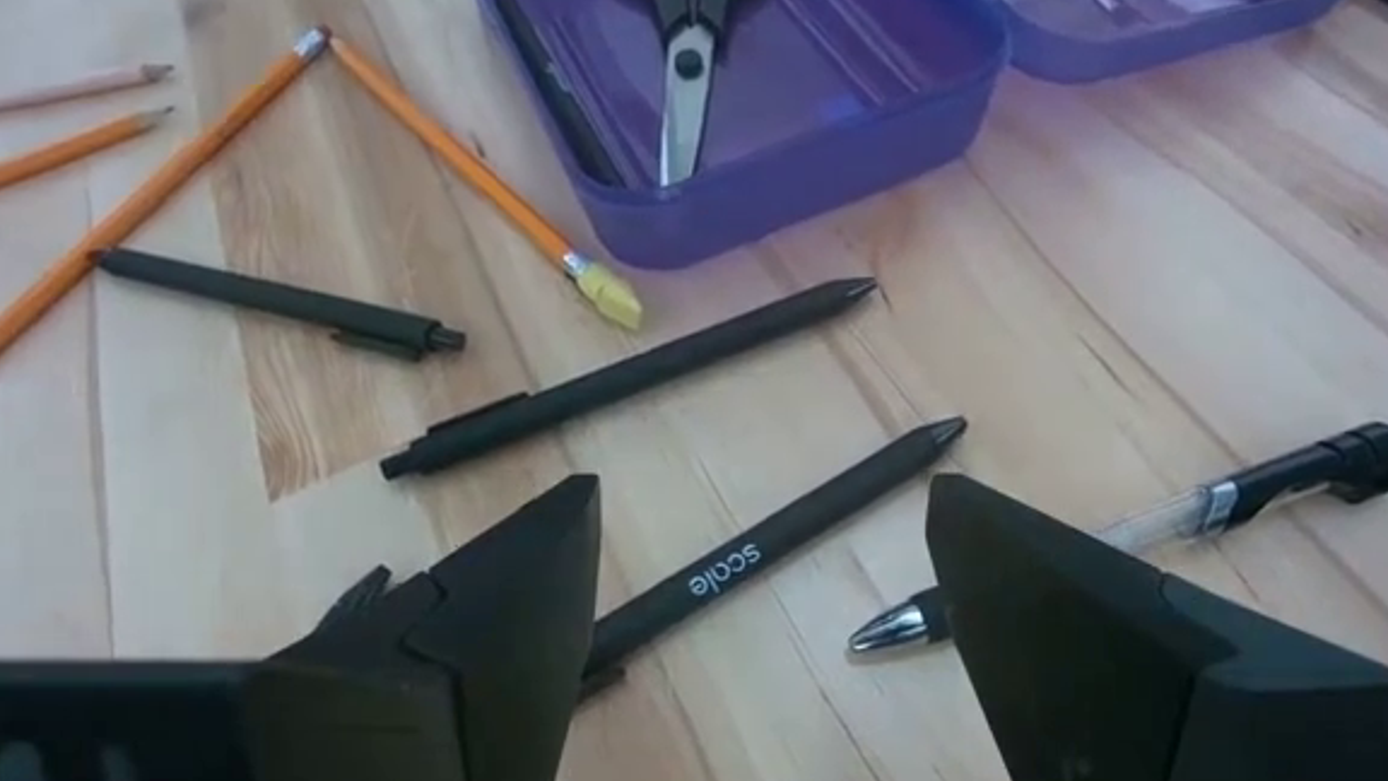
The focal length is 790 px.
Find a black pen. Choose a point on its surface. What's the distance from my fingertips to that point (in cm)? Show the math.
Where the fingertips would meet: at (772, 504), depth ≈ 10.9 cm
Black pen: at (526, 413), depth ≈ 21.1 cm
Ahead = object depth - fingertip depth = 21.1 - 10.9 = 10.2 cm
Right of the fingertips ≈ -5.6 cm
Down from the fingertips ≈ -0.7 cm
Total distance = √(ahead² + right² + down²) = √(10.2² + (-5.6)² + (-0.7)²) = 11.7 cm
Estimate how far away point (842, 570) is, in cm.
18.8
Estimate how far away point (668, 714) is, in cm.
17.4
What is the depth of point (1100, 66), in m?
0.248
